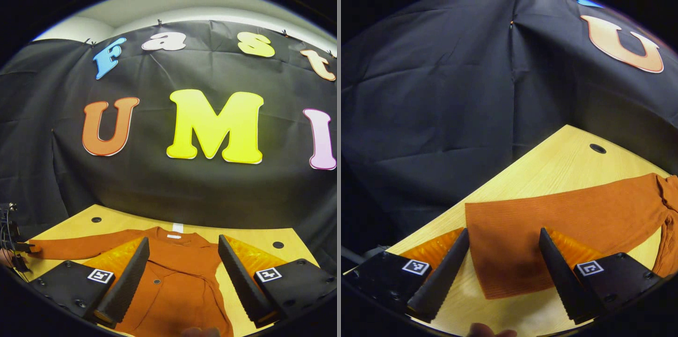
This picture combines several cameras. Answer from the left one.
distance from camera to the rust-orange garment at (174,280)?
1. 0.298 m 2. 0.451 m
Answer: 1.
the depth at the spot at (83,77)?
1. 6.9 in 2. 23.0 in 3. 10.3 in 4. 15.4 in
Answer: 2.
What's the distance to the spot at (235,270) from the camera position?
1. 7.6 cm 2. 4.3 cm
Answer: 1.
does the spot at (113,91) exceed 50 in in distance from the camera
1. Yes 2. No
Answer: 2.
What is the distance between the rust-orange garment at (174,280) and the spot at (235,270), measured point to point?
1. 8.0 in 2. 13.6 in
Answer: 2.
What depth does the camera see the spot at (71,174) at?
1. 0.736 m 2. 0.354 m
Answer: 1.
